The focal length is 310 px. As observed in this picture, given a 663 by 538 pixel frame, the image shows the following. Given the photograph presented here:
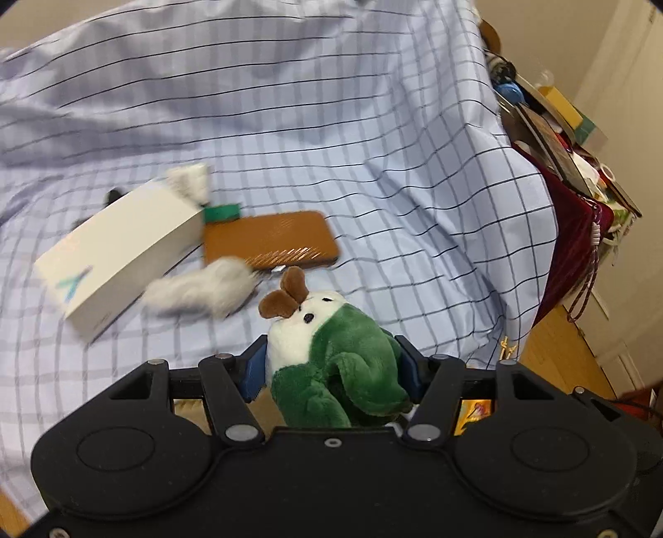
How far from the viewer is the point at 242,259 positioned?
31.9 cm

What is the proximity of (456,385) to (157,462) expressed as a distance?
0.259 ft

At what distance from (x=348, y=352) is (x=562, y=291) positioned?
1.342 feet

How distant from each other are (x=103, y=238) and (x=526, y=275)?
46.7 cm

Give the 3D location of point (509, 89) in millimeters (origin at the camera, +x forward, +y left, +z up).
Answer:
(356, -267, 278)

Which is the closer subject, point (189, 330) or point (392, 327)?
point (189, 330)

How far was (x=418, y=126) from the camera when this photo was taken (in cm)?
41.7

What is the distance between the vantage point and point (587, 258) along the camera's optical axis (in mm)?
291

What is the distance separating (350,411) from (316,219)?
29.5 cm

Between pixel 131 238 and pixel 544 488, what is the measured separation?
0.331 metres

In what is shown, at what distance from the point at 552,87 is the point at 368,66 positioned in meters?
0.353

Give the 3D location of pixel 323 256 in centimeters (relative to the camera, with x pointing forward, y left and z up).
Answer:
(34.9, 1.3, 1.6)

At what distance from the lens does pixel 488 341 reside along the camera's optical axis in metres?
0.385

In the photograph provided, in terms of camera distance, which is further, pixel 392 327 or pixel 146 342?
pixel 392 327

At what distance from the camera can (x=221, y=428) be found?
6.0 cm

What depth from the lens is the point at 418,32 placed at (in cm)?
43.0

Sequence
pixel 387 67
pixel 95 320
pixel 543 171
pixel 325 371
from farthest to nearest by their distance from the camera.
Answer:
pixel 387 67
pixel 543 171
pixel 95 320
pixel 325 371

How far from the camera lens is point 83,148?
334mm

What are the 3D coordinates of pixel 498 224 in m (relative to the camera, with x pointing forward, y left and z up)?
(0.316, -0.187, 0.053)

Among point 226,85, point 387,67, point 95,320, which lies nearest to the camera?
point 95,320

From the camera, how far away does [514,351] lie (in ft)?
1.200

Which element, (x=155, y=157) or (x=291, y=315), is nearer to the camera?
(x=291, y=315)

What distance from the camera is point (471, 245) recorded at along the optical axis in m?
0.369
